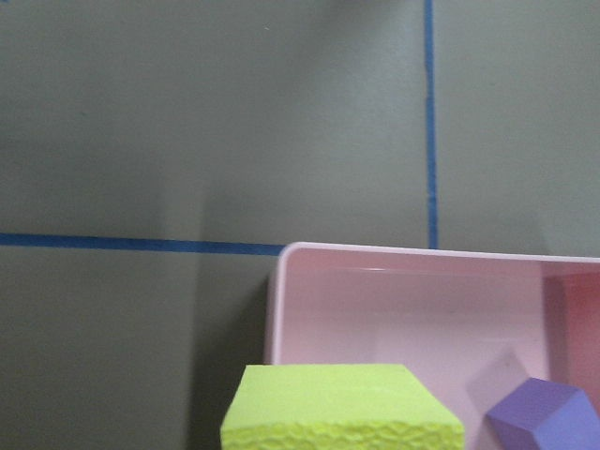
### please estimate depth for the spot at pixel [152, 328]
35.4 centimeters

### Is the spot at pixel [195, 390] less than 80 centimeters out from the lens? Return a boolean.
true

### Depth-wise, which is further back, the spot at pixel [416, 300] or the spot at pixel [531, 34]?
the spot at pixel [531, 34]

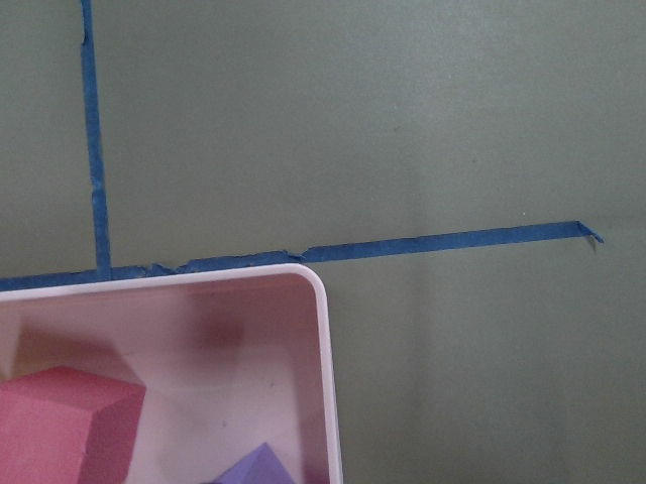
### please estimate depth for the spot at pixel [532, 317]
29.0 centimeters

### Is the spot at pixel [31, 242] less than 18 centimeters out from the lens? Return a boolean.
false

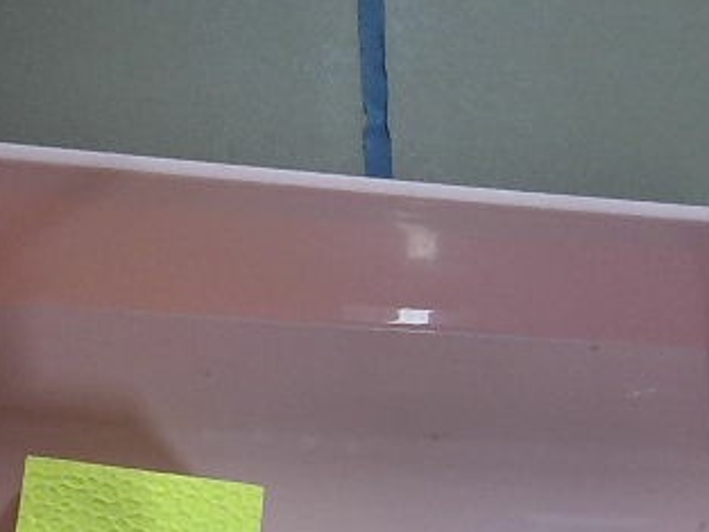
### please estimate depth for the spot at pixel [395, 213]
27.1 centimeters

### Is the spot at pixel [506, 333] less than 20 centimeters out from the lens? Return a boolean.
false

